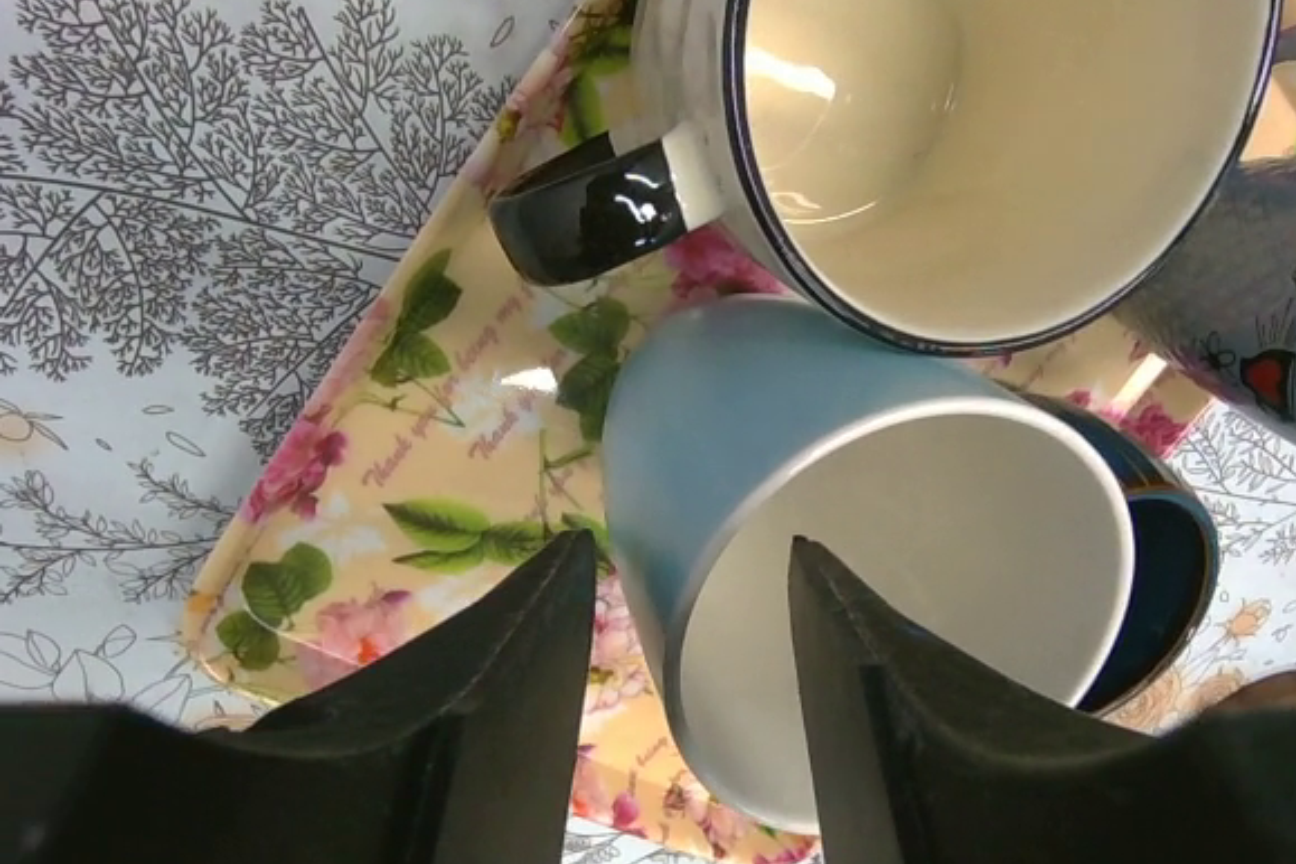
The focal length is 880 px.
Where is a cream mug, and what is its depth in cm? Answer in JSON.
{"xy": [956, 117], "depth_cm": 20.1}
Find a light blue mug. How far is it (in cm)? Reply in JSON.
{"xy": [764, 424], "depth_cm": 13.0}
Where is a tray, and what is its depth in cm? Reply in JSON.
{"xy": [430, 464], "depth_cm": 21.5}
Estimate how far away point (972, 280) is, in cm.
16.0
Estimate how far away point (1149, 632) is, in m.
0.237
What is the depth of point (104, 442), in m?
0.195
